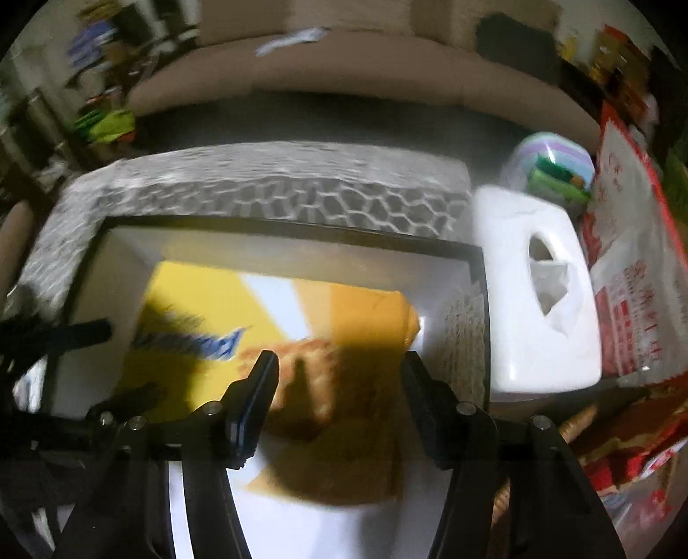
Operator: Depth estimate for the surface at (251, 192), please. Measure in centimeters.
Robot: 30.9 cm
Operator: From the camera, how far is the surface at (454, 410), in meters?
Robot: 0.073 m
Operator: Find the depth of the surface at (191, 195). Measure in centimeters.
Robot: 31.3 cm
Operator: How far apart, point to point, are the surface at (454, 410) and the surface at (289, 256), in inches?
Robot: 5.1 in
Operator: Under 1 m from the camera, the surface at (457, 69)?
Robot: Yes
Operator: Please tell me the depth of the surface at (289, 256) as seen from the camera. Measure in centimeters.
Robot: 16.6 cm
